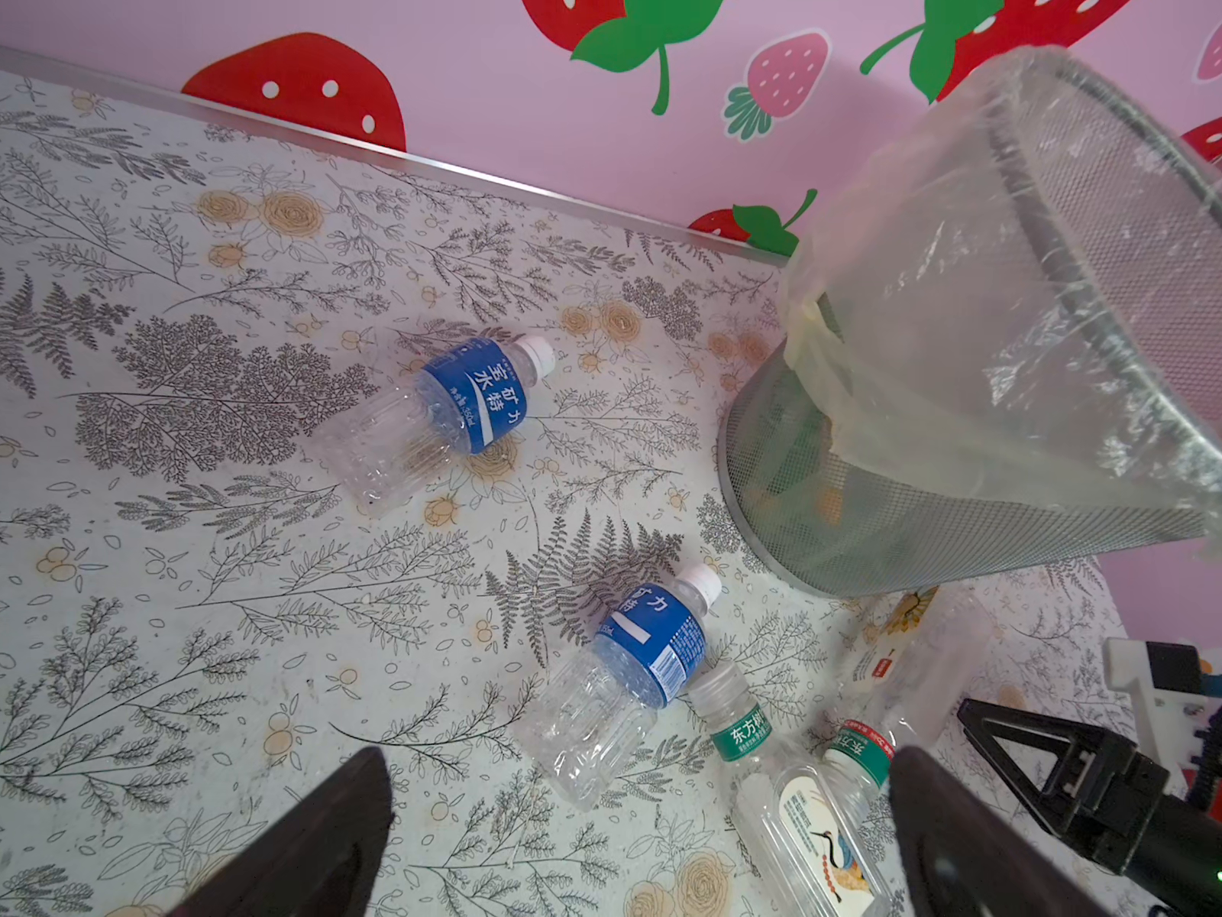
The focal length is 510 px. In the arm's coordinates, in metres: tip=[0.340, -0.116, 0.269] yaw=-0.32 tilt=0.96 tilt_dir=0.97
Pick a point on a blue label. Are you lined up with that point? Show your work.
Blue label: pixel (475, 371)
Where the gripper would land if it went straight down: (484, 754)
Offset right in the image: about -0.039 m
Offset up in the image: about 0.205 m
Image right, in the arm's axes = (cos(yaw), sin(yaw)) = (cos(-0.32), sin(-0.32)) = (0.949, -0.315)
Image up, in the arm's axes = (-sin(yaw), cos(yaw)) = (0.315, 0.949)
Move = offset right * image right + offset up * image up = -0.039 * (0.949, -0.315) + 0.205 * (0.315, 0.949) = (0.028, 0.207) m
New position = tip + move = (0.340, -0.116) + (0.028, 0.207) = (0.368, 0.091) m
Distance to move = sqrt(0.028^2 + 0.207^2) = 0.209 m
Lined up (within 0.02 m)? 0.209 >= 0.02, so no
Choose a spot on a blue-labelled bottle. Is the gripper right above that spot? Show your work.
Blue-labelled bottle: pixel (388, 444)
Where the gripper would land if it went straight down: (484, 754)
Offset right in the image: about -0.086 m
Offset up in the image: about 0.177 m
Image right, in the arm's axes = (cos(yaw), sin(yaw)) = (cos(-0.32), sin(-0.32)) = (0.949, -0.315)
Image up, in the arm's axes = (-sin(yaw), cos(yaw)) = (0.315, 0.949)
Move = offset right * image right + offset up * image up = -0.086 * (0.949, -0.315) + 0.177 * (0.315, 0.949) = (-0.026, 0.195) m
New position = tip + move = (0.340, -0.116) + (-0.026, 0.195) = (0.314, 0.079) m
Distance to move = sqrt((-0.026)^2 + 0.195^2) = 0.197 m
Lined up (within 0.02 m)? 0.197 >= 0.02, so no
